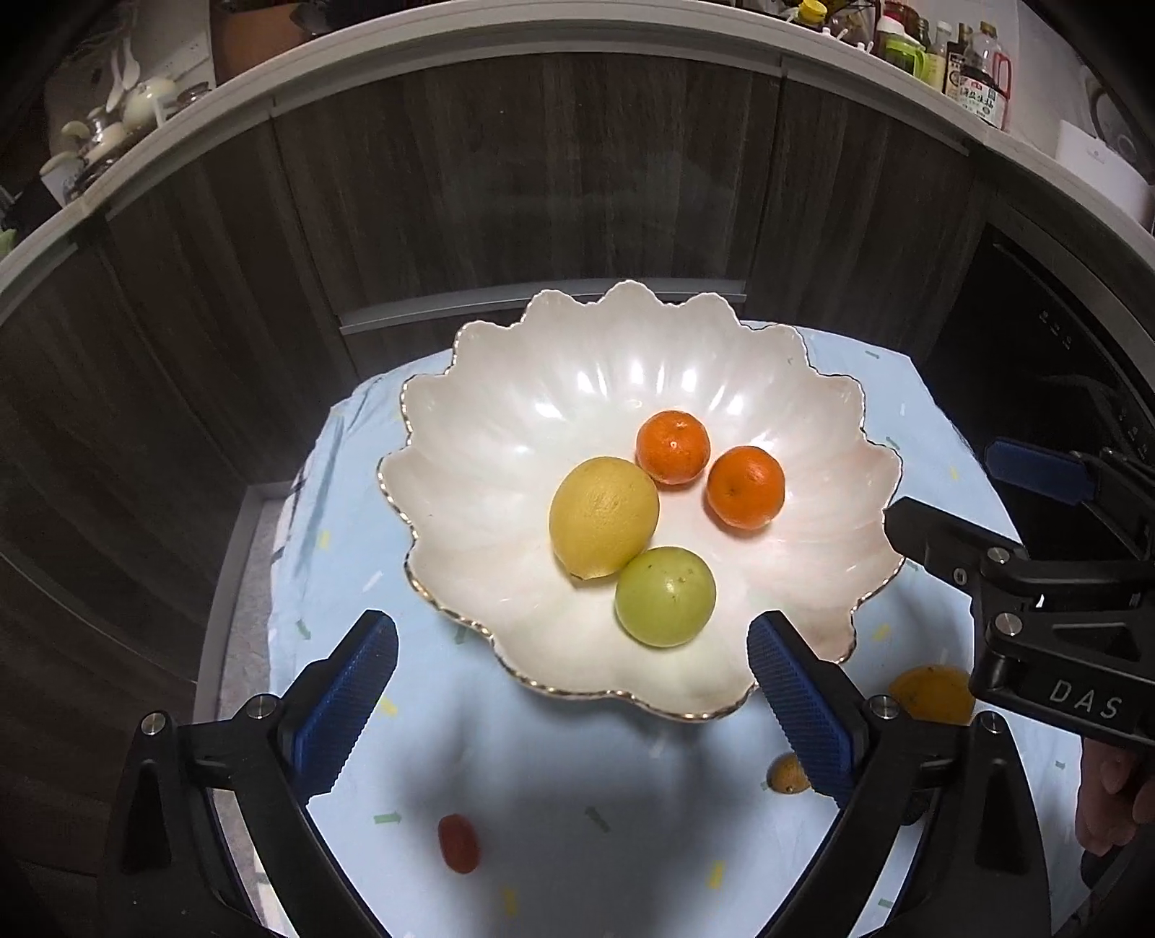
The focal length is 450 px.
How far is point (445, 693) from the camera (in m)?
0.203
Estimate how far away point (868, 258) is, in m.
0.495
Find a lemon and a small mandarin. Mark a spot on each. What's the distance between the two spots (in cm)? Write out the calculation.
Lemon: at (603, 509), depth ≈ 20.5 cm
Small mandarin: at (671, 447), depth ≈ 24.9 cm
Offset across the image ≈ 5.4 cm
Depth offset = 24.9 - 20.5 = 4.4 cm
Distance = √(offset across the image² + depth offset²) = √(5.4² + 4.4²) = 7.0 cm
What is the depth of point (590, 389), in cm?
31.3
